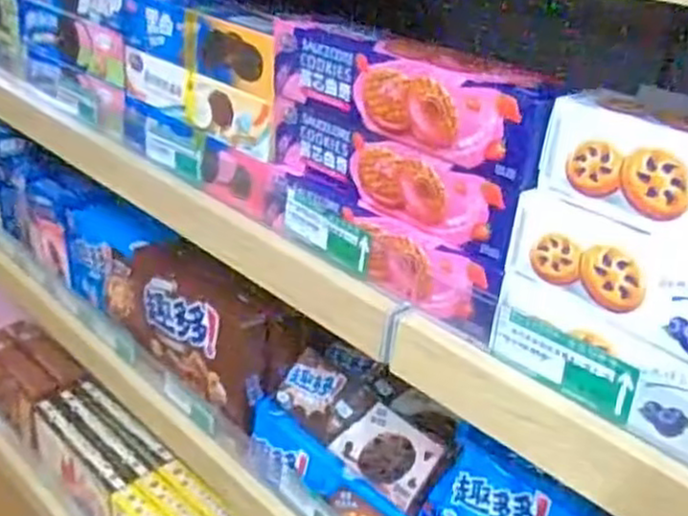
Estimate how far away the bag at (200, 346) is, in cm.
78.2
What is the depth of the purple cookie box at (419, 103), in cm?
49.8
